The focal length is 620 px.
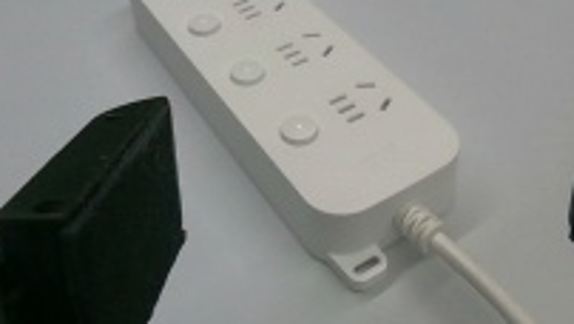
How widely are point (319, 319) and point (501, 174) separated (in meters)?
0.10

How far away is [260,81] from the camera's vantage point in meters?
0.26

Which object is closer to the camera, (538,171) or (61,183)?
(61,183)

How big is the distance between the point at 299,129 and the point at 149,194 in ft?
0.48

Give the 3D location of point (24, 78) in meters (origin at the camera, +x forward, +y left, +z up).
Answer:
(0.328, 0.134, 0.043)

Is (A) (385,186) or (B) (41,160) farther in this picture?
(B) (41,160)

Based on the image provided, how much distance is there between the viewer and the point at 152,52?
0.34m

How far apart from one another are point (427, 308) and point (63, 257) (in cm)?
16.9

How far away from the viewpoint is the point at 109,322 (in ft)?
0.27

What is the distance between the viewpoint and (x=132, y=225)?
91 millimetres

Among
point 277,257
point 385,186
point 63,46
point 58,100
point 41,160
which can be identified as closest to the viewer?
point 385,186

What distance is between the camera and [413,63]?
1.023 feet

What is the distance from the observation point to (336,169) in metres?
0.23

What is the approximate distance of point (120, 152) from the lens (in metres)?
0.09

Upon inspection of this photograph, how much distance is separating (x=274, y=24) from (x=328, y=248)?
0.387 ft

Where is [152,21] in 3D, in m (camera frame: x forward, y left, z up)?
(0.310, 0.066, 0.069)

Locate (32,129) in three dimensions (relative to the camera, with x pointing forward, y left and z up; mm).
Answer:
(302, 120, 15)

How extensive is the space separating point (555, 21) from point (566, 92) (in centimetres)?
5.9

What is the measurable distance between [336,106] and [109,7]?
182 mm

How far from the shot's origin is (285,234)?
248 mm

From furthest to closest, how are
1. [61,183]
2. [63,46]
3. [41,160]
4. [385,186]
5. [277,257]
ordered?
[63,46], [41,160], [277,257], [385,186], [61,183]

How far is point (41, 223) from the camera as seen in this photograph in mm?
74

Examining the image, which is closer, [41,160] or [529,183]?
[529,183]
